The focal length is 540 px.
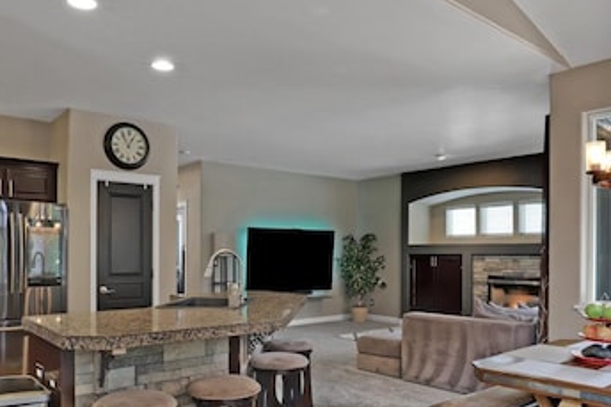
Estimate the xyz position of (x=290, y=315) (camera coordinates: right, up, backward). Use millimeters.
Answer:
(-92, -673, -3196)

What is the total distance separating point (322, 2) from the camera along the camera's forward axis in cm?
327

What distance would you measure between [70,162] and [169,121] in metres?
1.17

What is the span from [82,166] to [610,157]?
454 centimetres

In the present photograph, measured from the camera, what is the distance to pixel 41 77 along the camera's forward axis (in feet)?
14.7

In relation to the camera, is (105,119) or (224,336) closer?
(224,336)

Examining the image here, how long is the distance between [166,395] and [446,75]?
333 cm

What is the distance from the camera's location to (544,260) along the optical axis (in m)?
4.60

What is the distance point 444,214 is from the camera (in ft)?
33.4

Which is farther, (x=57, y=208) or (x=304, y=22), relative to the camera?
(x=57, y=208)

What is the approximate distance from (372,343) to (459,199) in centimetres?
490

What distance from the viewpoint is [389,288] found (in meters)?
10.2

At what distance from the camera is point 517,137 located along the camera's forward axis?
704cm

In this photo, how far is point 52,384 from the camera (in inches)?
104

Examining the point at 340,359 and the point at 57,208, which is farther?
the point at 340,359

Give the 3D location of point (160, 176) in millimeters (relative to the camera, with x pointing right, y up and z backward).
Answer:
(-1571, 271, -5938)

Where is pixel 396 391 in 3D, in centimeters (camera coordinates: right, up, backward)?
(84, -175, -491)

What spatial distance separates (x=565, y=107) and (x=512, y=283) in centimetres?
476

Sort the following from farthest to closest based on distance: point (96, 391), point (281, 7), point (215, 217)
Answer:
point (215, 217) → point (281, 7) → point (96, 391)

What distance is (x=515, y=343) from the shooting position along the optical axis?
15.8 feet

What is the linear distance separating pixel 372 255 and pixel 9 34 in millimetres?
7728

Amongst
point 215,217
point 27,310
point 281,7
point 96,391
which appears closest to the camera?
point 96,391

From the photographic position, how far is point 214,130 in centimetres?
657
